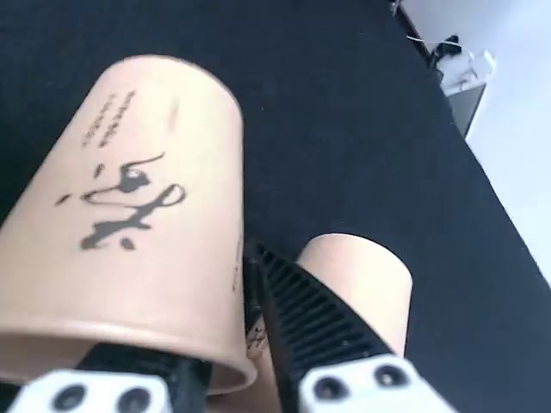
Prompt: Estimate, in the real 3D scene, the distance from pixel (145,51) to pixel (18,20). [mm] A rough figure will do. Leave out the unit.
Response: 47

Prompt: Pixel (388,159) or pixel (520,249), which one's closer?
Response: pixel (388,159)

Prompt: Of pixel (378,77) and pixel (145,51), which one is farther from the camera?
Response: pixel (378,77)

Prompt: closer to camera: pixel (504,59) or pixel (46,397)?
Response: pixel (46,397)

Prompt: camera to pixel (18,20) distance pls
[mm] A rough figure will do. Leave out the unit.
Response: 141

